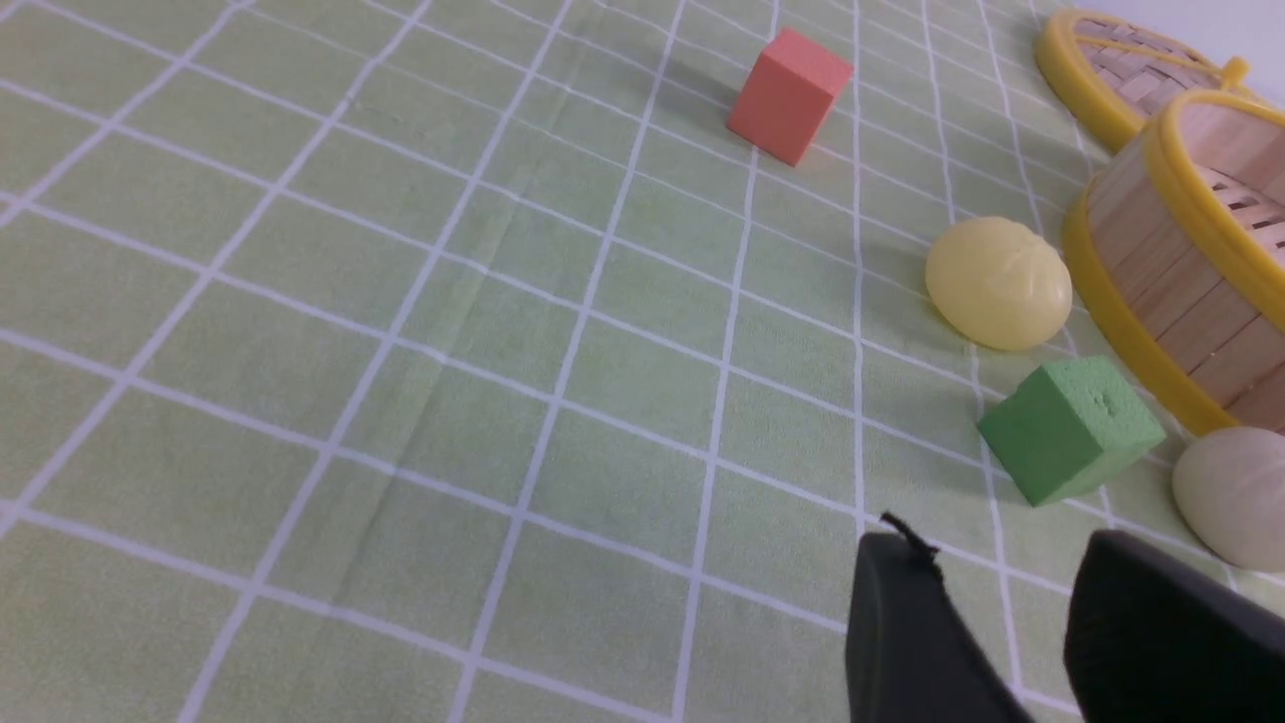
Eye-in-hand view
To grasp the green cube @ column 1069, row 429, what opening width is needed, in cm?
4.8 cm.
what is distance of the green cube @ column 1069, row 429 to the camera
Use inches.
11.2 in.
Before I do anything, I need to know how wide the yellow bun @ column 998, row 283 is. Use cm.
5.5 cm.
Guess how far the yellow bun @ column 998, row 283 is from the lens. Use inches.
13.0 in.
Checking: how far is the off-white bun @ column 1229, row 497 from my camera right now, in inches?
12.1 in.
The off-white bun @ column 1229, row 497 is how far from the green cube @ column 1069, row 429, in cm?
7.3 cm.
